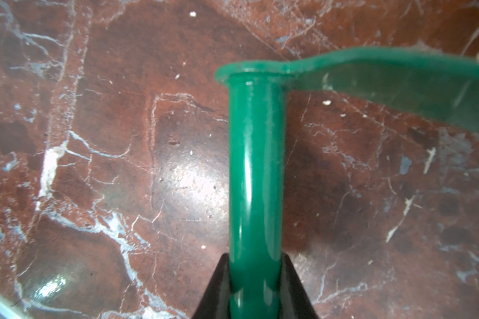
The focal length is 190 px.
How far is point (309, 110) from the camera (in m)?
0.101
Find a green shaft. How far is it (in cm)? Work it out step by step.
Pixel: (245, 252)
Edge pixels: (229, 197), (282, 197)
Apparent size = 282 - 229 = 53 px
Actual size ~ 2.1 cm
Distance = focal length * actual size / apparent size = 190 * 2.1 / 53 = 7.5 cm
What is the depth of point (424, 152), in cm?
9.6
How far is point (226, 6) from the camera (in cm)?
10.1
